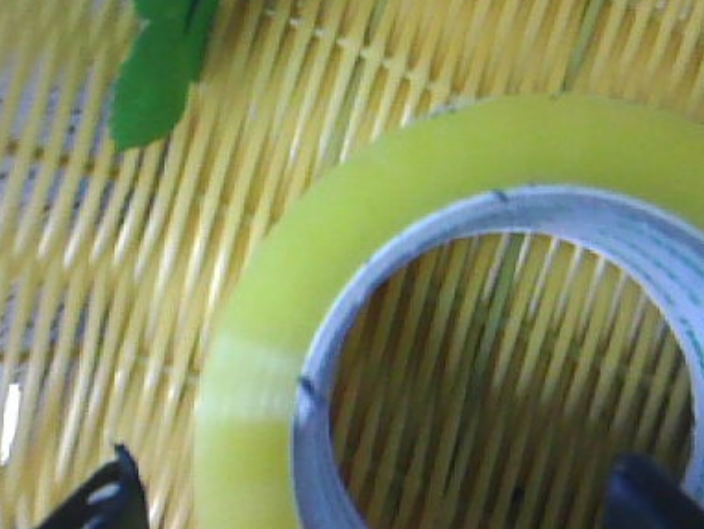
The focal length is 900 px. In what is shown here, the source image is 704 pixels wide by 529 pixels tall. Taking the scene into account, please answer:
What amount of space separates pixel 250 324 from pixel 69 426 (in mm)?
63

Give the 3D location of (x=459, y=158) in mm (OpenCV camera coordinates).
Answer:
(17, -17, 145)

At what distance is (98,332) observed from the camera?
0.19 meters

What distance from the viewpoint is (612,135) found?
5.70 inches

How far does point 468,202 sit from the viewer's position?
14.5cm

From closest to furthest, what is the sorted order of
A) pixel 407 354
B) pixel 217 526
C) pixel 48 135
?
pixel 217 526
pixel 48 135
pixel 407 354

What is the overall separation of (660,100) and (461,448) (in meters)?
0.09

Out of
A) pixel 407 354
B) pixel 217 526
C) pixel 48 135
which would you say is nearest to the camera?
pixel 217 526

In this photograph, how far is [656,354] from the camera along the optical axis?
0.625ft

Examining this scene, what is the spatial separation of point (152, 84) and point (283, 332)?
60 mm

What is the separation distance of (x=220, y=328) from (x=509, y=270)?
0.07 m

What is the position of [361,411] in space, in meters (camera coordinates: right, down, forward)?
(0.002, 0.031, 0.192)

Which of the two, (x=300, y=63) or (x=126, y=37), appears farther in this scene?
(x=300, y=63)

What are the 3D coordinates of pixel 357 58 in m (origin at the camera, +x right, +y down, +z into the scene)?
(0.001, -0.045, 0.199)

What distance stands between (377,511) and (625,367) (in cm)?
6.1

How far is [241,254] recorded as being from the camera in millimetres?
196

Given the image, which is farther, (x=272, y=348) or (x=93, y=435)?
(x=93, y=435)

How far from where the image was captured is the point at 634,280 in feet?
0.62

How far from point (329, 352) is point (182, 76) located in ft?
0.22

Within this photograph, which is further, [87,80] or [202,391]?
[87,80]

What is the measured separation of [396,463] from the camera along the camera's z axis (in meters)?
0.19

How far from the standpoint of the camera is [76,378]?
0.19 metres

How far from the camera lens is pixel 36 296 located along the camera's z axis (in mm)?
177
